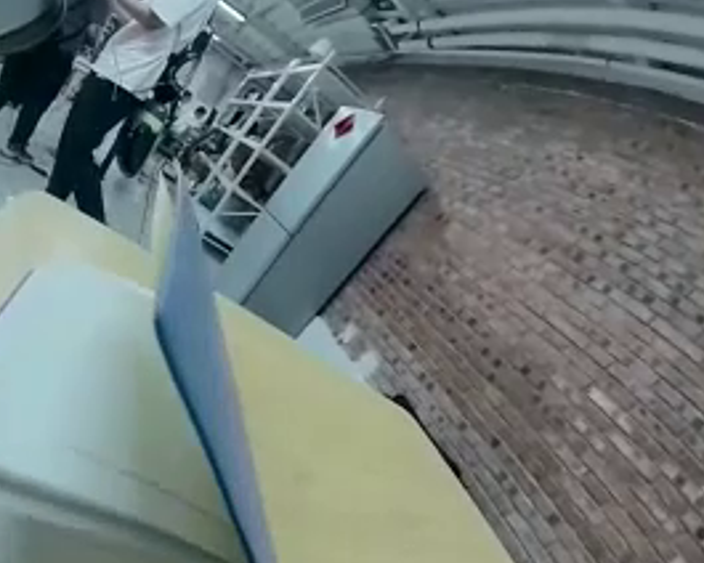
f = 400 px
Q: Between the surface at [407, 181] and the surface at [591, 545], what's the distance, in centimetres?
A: ~980.7 centimetres
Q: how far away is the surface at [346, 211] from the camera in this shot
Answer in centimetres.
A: ~1150.5 centimetres
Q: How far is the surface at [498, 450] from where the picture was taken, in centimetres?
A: ~706.4 centimetres
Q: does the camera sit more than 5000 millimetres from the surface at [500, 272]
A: yes
